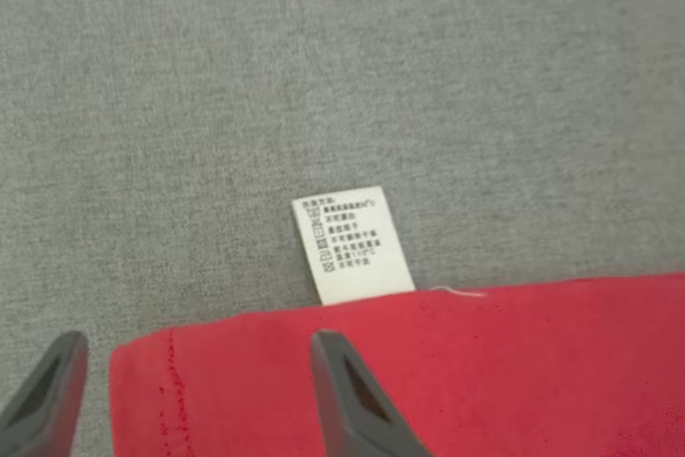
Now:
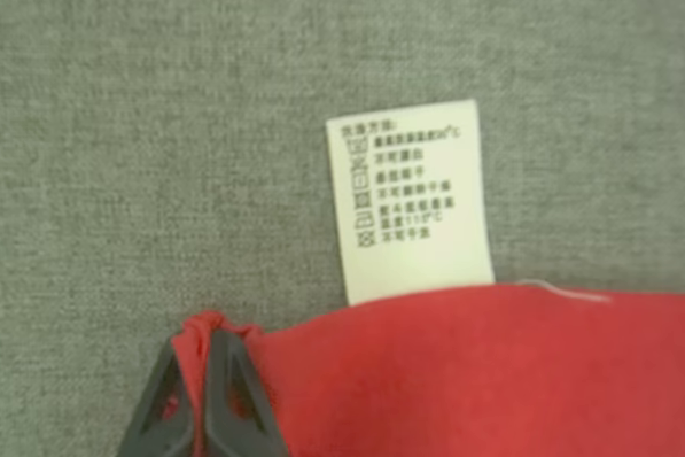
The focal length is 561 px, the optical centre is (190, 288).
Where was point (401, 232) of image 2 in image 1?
[350, 262]
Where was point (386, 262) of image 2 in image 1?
[343, 281]
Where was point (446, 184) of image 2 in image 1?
[373, 232]
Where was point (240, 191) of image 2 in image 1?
[240, 250]
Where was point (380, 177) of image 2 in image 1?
[331, 230]
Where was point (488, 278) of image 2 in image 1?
[410, 286]
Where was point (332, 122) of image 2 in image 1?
[295, 201]
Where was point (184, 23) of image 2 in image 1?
[195, 160]
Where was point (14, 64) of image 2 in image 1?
[99, 195]
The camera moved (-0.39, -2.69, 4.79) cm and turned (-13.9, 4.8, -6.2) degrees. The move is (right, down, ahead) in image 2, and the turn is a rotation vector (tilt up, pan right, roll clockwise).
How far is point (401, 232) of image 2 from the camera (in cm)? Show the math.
In image 1: (350, 262)
Lens distortion: small
Corrected for the turn = (350, 262) rotated by (13.9, -4.8, 6.2) degrees = (315, 139)
Shift in y = 139 − 232 = -93 px
Pixels from centre = 139 − 288 = -149 px
Depth = (focal length × move down − pixels from centre × move ahead) / shift = (561 × (-2.69) − (-149) × 4.79) / (-93) = (-1509.09 − (-713.71)) / (-93) = -795.38 / (-93) = 8.6 cm
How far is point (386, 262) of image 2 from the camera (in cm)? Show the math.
In image 1: (343, 281)
Lens distortion: small
Corrected for the turn = (343, 281) rotated by (13.9, -4.8, 6.2) degrees = (304, 158)
Shift in y = 158 − 262 = -104 px
Pixels from centre = 158 − 288 = -130 px
Depth = (focal length × move down − pixels from centre × move ahead) / shift = (561 × (-2.69) − (-130) × 4.79) / (-104) = (-1509.09 − (-622.7)) / (-104) = -886.39 / (-104) = 8.5 cm
